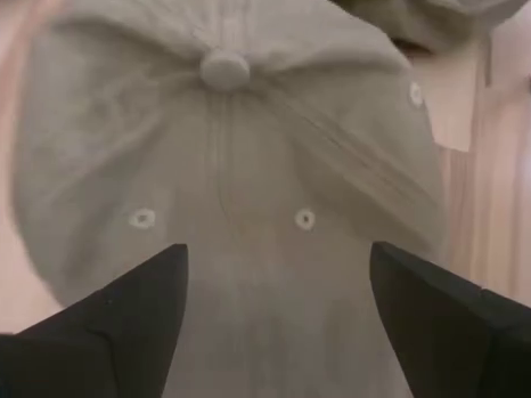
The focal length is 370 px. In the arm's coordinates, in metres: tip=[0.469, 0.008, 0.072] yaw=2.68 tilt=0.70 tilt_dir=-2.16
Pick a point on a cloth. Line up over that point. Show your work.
Cloth: at (430, 17)
Where the gripper would land: (252, 284)
Gap right in the picture ≈ 0.107 m
Gap up in the picture ≈ 0.157 m
Picture right, in the arm's axes = (cos(yaw), sin(yaw)) = (cos(2.68), sin(2.68)) = (-0.895, 0.445)
Picture up, in the arm's axes = (-sin(yaw), cos(yaw)) = (-0.445, -0.895)
Move = gap right * picture right + gap up * picture up = 0.107 * (-0.895, 0.445) + 0.157 * (-0.445, -0.895) = (-0.166, -0.093) m
New position = tip + move = (0.469, 0.008) + (-0.166, -0.093) = (0.303, -0.085) m
Length of the move = sqrt((-0.166)^2 + (-0.093)^2) = 0.190 m
Lined up already (within 0.02 m)? 0.190 >= 0.02, so no
